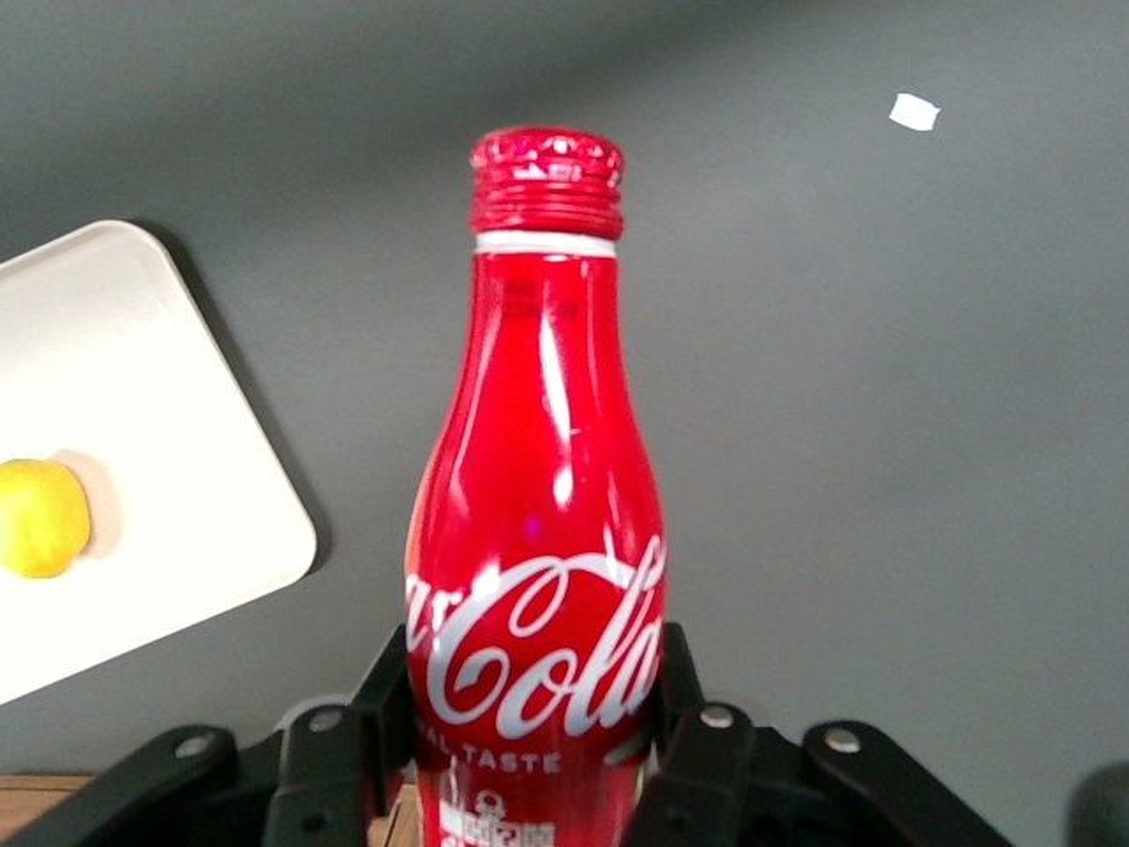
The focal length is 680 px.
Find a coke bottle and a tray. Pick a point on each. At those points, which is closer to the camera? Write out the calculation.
Coke bottle: pixel (538, 532), depth ≈ 10.8 cm
Tray: pixel (157, 442), depth ≈ 46.1 cm
Compare the depths: 10.8 < 46.1
Closer to the camera: coke bottle
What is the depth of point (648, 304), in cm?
45.6
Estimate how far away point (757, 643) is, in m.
0.509
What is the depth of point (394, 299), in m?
0.450
